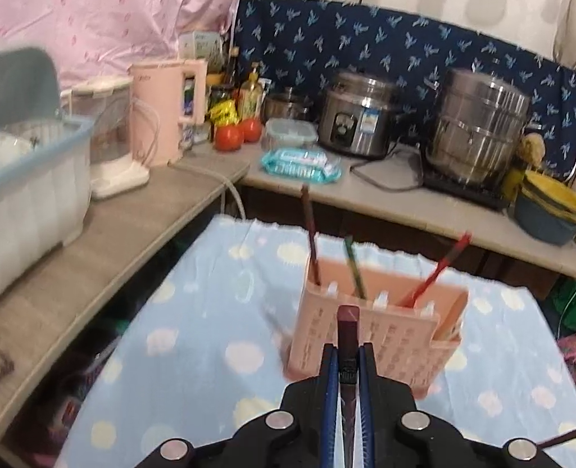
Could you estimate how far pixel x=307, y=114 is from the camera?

123.3 cm

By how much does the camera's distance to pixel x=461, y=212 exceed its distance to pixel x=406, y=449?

79.2 cm

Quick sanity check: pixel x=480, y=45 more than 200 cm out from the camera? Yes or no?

No

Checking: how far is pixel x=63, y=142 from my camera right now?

39.4 cm

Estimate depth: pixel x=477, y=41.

96.9 cm

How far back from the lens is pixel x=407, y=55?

108.6 cm

